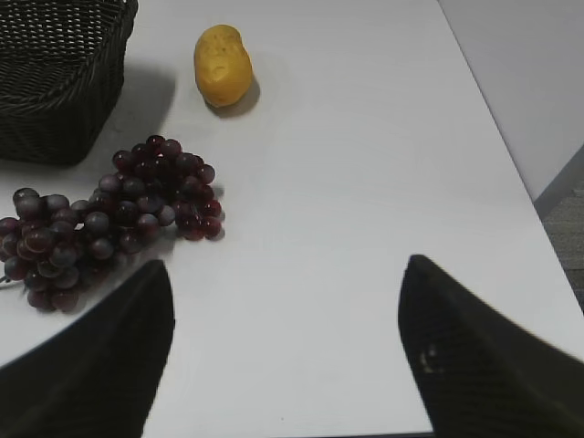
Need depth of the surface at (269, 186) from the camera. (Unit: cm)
39.5
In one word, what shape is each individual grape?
Round
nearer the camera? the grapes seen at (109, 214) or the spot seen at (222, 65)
grapes
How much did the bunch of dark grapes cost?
Can't tell from the photo.
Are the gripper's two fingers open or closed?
The gripper's fingers are open.
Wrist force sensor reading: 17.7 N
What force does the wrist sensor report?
The wrist sensor reports a force of 17.7 N.
